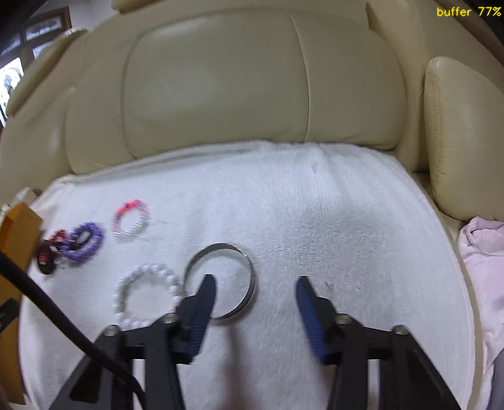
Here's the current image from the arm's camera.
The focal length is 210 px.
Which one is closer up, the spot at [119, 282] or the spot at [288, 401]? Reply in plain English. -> The spot at [288, 401], it seems.
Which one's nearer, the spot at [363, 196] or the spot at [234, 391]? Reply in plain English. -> The spot at [234, 391] is the nearer one.
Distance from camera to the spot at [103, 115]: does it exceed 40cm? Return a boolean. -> false
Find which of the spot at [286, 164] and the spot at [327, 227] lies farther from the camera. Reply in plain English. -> I think the spot at [286, 164].
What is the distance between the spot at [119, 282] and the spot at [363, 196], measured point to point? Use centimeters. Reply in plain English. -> Just about 26.1cm.
